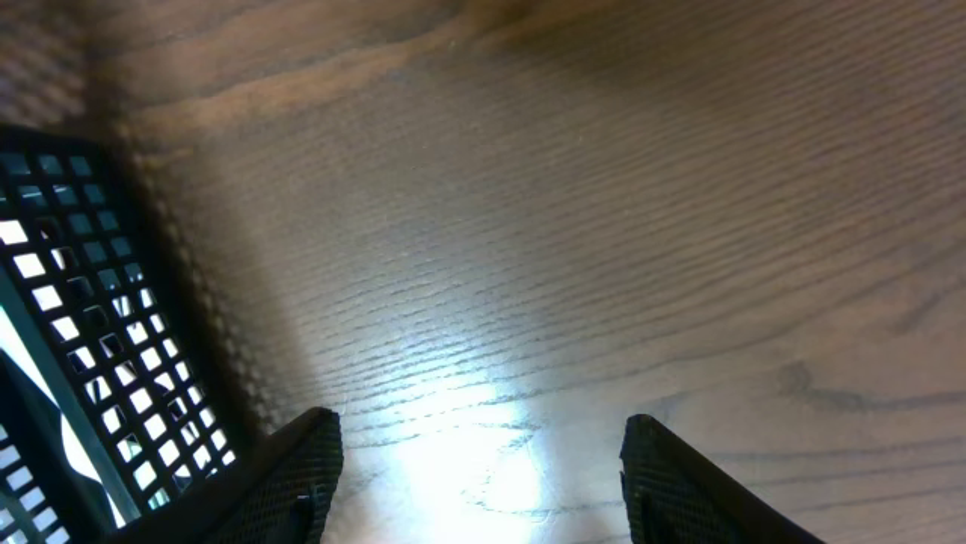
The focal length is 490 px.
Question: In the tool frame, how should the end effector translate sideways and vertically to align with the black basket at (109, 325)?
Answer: 0.145 meters left and 0.028 meters down

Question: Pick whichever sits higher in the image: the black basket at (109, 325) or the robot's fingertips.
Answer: the black basket at (109, 325)

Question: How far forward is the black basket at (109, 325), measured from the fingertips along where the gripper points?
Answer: 0.091 meters

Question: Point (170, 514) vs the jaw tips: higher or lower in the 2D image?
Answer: lower

